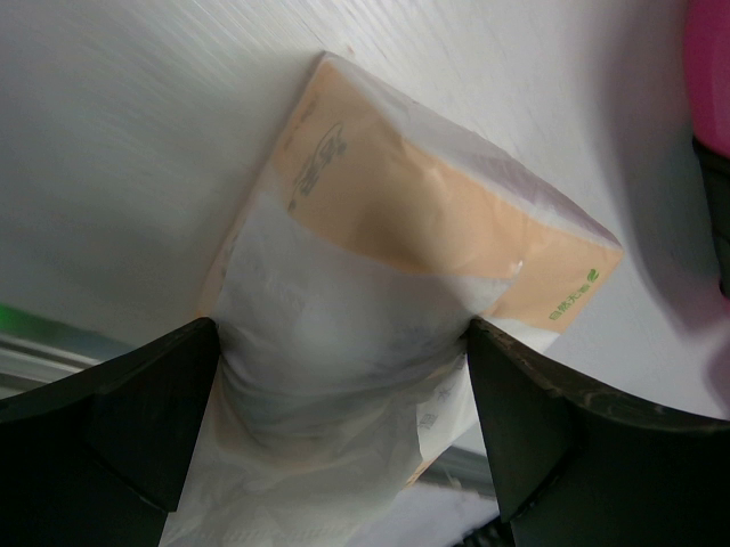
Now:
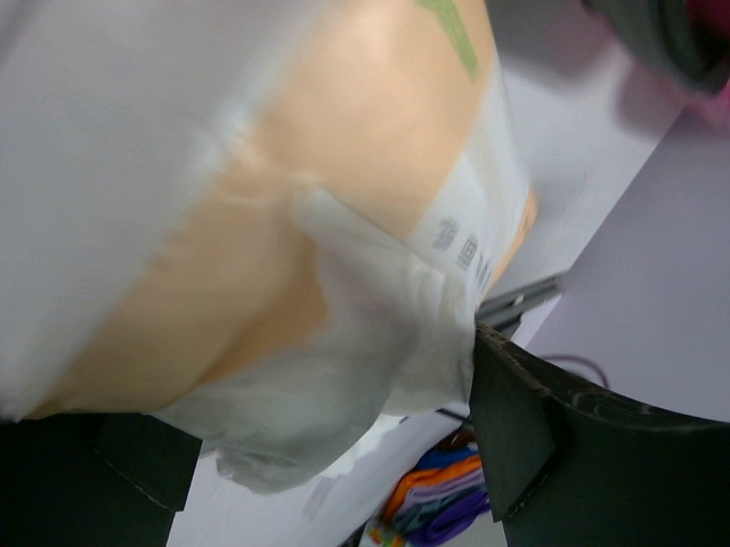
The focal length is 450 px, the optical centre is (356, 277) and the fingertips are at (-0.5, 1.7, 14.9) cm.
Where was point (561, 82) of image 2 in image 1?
[686, 329]
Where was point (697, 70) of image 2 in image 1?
out of view
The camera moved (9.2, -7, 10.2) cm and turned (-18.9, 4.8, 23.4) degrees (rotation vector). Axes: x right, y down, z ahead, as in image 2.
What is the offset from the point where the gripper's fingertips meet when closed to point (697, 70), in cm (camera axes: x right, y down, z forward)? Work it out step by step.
In image 1: out of view, so can't triangulate
Estimated depth ≈ 15.9 cm
Right of the camera ≈ 12.2 cm
Down from the camera ≈ -7.5 cm
From the fingertips = (right, down, depth) − fingertips = (12.2, -7.5, 15.9) − (-0.5, 1.7, 14.9) = (12.7, -9.2, 1.0) cm
Is that point where the fingertips would close? no
